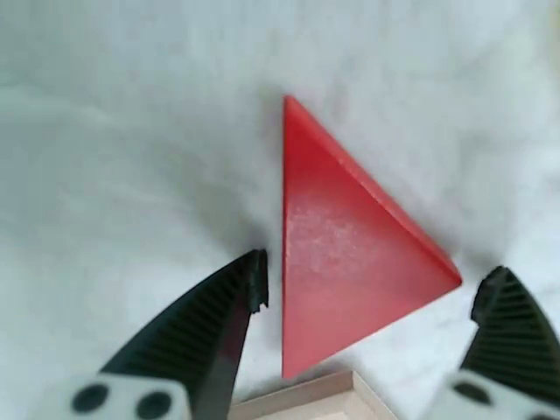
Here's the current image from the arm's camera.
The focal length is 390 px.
> What's the 3D distance point x=346, y=102 to point x=470, y=227 (inches)? Tell me briefly.
Somewhere around 2.0in.
> I'd like the distance from the camera to point x=250, y=406. [inches] Tell me briefly.
Around 6.2in.
> Roughly how far is point x=250, y=406 from point x=360, y=219 in the actual scene (inches)? Tell me briefly.
They're about 3.8in apart.
